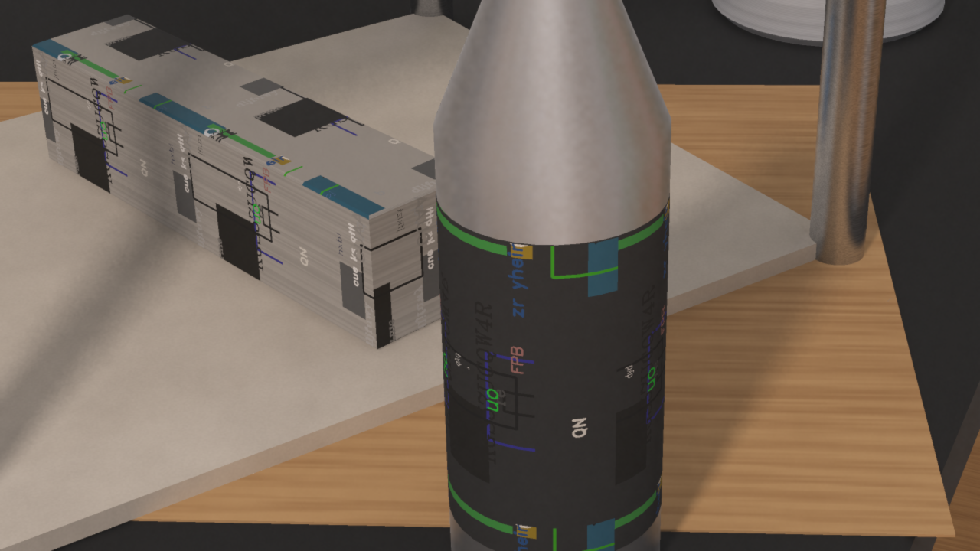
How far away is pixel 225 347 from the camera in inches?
21.52

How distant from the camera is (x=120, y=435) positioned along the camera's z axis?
1.666ft

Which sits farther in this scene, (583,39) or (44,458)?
(44,458)

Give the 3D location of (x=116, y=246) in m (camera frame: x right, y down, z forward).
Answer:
(-0.121, -0.009, 0.602)

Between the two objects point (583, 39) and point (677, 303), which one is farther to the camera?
point (677, 303)

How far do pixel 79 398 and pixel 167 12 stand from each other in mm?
313

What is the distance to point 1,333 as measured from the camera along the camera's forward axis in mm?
556

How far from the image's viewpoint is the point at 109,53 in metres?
0.629

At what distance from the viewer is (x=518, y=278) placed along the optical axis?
0.405m

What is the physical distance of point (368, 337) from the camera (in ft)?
1.783

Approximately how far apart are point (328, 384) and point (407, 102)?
7.63 inches

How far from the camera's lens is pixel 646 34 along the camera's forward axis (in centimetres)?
76.5

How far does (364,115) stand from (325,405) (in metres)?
0.192

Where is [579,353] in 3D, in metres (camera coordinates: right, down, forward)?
(0.020, 0.017, 0.413)

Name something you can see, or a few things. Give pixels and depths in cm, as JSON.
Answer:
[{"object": "box", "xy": [249, 173], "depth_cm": 56.0}]

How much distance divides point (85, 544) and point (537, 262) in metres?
0.155

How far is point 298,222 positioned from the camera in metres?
0.550

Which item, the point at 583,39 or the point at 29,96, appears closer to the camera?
the point at 583,39
